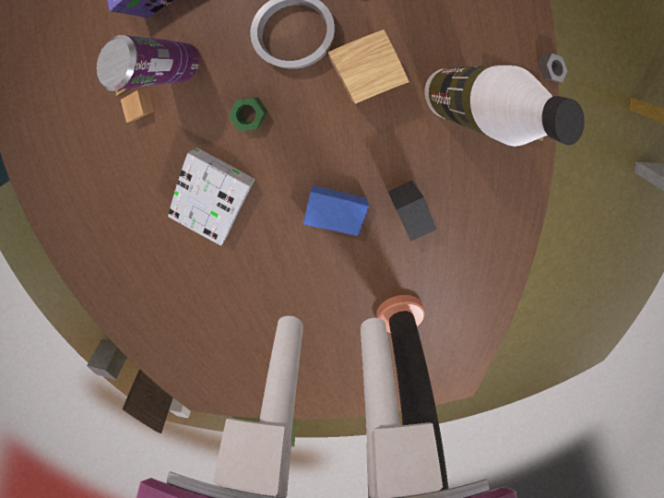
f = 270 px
The depth of the box at (208, 195) is 32.2 centimetres.
From the viewpoint of this photo, the bottle at (503, 104) is 14.0 centimetres away.
Relative to the camera, the block at (336, 210) sits at a depth of 33.8 centimetres.
Along the camera's viewing axis, the cube at (368, 66) is 21.2 centimetres out.
The nut at (241, 120) lies at roughly 28.4 centimetres from the camera.
In the depth comparison of the can at (145, 62) and the point at (325, 110), the closer one is the can at (145, 62).
